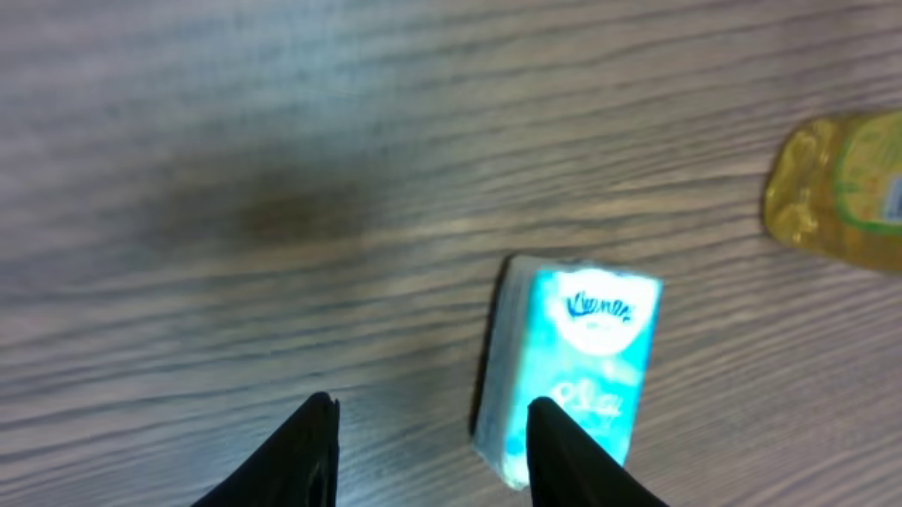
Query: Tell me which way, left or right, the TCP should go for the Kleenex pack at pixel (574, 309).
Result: right
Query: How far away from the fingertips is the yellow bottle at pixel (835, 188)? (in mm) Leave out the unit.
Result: 176
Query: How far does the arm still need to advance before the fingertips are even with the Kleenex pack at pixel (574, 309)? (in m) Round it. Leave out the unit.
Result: 0.05
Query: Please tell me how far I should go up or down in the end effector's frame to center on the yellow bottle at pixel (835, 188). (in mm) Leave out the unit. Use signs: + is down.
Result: -22
